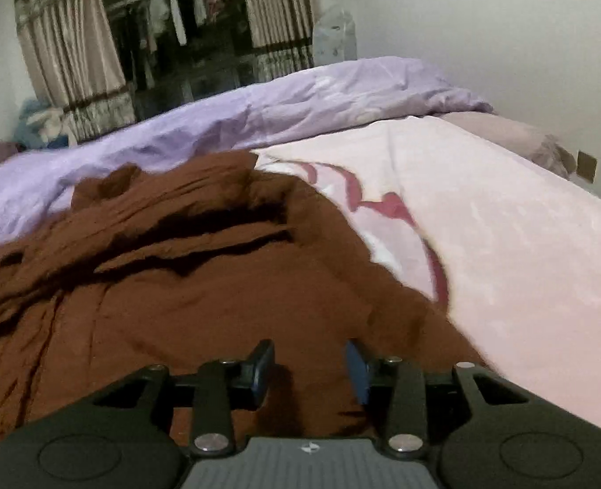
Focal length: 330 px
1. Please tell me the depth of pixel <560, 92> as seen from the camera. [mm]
792 millimeters.
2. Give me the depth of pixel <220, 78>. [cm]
306.1 centimeters.
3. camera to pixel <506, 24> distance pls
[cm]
88.3 centimeters.
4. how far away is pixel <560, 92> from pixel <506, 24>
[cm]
35.5 centimeters.
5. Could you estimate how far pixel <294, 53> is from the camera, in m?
2.320 meters.
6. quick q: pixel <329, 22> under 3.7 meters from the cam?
Yes.
